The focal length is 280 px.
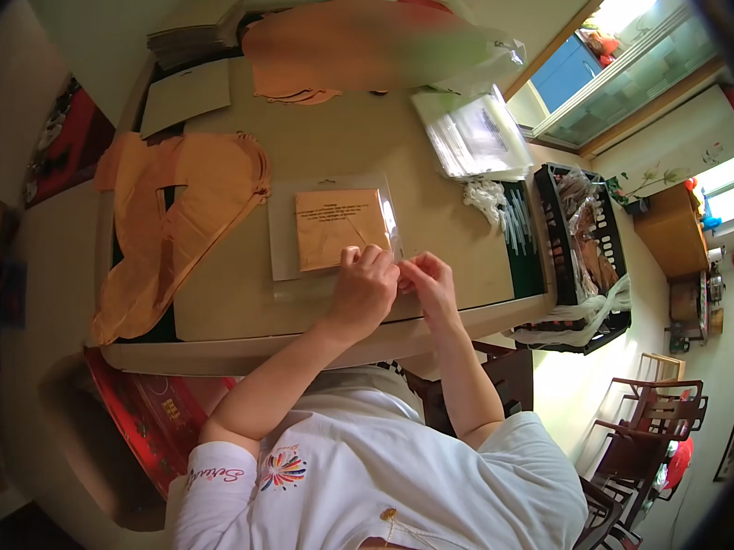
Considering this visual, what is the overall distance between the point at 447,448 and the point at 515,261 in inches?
15.20

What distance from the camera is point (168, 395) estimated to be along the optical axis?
53.4 centimetres

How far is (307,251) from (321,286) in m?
0.054

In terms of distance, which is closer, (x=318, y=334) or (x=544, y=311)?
(x=318, y=334)

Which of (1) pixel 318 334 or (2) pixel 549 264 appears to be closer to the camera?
(1) pixel 318 334

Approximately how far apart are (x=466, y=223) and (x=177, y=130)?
57.2 cm

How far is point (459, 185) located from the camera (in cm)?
49.2

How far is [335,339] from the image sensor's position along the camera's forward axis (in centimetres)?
32.5

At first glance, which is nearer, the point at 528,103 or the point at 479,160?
the point at 479,160

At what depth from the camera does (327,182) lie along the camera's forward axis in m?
0.440

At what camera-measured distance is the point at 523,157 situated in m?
0.517

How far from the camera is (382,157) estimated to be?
0.464m

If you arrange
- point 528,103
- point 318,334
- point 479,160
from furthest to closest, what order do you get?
point 528,103, point 479,160, point 318,334

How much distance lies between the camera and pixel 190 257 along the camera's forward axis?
37.5cm

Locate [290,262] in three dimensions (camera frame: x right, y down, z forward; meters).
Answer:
(-0.111, -0.018, 0.402)

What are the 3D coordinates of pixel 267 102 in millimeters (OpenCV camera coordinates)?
(-184, -332, 442)

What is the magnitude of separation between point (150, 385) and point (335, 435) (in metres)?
0.505

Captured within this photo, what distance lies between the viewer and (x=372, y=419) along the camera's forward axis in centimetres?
34.8

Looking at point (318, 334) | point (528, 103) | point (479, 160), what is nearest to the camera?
point (318, 334)

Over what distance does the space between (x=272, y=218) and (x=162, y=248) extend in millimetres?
193

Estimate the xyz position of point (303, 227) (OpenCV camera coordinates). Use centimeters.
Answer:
(-9.5, -7.1, 41.0)

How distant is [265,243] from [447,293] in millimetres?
273

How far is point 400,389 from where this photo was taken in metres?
0.517
